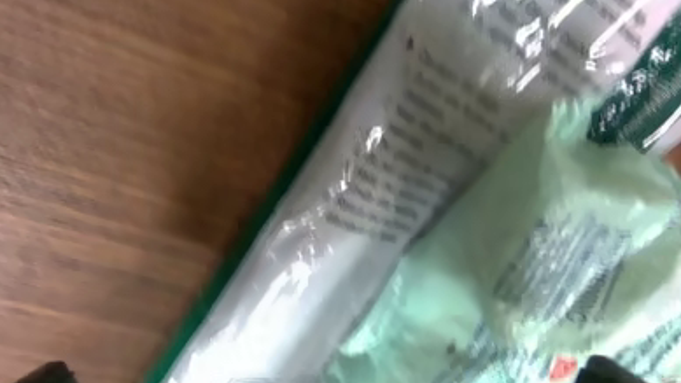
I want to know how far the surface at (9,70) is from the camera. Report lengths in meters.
0.106 m
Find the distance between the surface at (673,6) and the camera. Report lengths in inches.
4.4 in
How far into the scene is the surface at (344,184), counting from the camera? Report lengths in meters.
0.110 m
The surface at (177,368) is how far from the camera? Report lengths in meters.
0.121 m
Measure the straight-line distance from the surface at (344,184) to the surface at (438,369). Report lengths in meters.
0.043 m
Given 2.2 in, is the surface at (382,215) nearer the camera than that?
No
